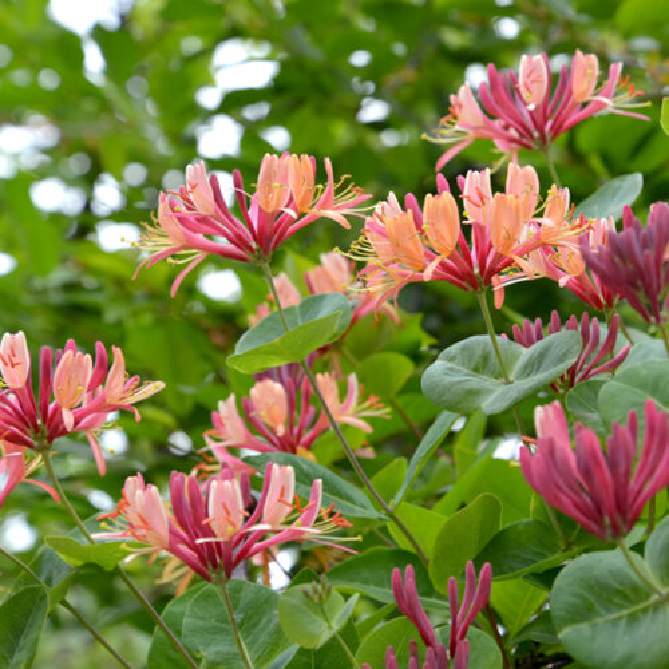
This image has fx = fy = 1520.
In real life, the honeysuckle flower @ x=218, y=519 is about three inches long.
The pair of leaves on stem @ x=486, y=377 and the honeysuckle flower @ x=218, y=519 are five inches apart.
